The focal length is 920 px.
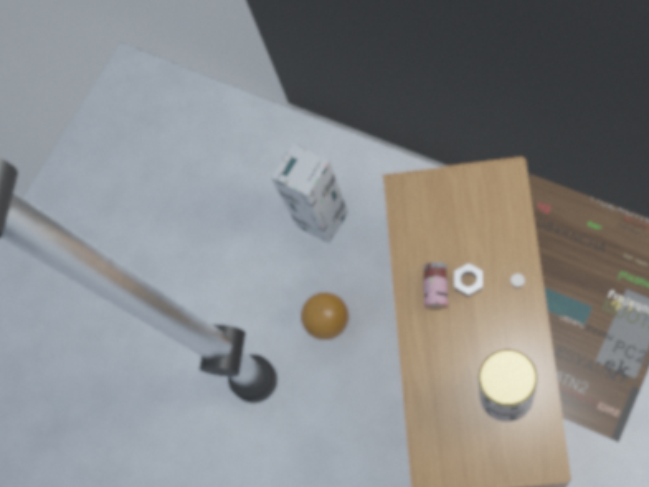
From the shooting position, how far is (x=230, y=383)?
4.800 ft

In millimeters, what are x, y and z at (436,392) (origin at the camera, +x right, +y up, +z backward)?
(154, -204, -1243)

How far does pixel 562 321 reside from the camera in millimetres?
1441

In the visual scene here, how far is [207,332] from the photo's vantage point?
1.229 meters

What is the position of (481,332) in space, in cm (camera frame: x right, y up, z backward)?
(21.9, -12.4, -126.3)

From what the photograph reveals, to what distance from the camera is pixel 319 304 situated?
1.447m

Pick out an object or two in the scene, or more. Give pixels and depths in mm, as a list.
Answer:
- can (507,385): 1120 mm
- battery (435,286): 1265 mm

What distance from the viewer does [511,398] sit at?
43.82 inches

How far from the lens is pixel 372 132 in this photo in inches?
97.79

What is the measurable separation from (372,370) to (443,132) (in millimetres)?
960

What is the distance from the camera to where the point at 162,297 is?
1125 mm

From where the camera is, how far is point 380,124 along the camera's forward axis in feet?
7.909
